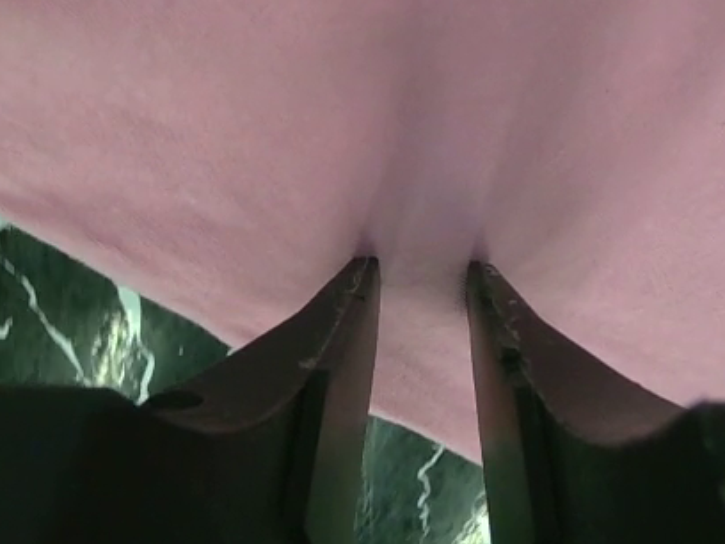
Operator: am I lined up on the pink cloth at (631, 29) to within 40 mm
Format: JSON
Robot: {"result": false}
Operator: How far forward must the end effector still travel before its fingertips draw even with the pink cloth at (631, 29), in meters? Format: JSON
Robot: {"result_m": 0.023}
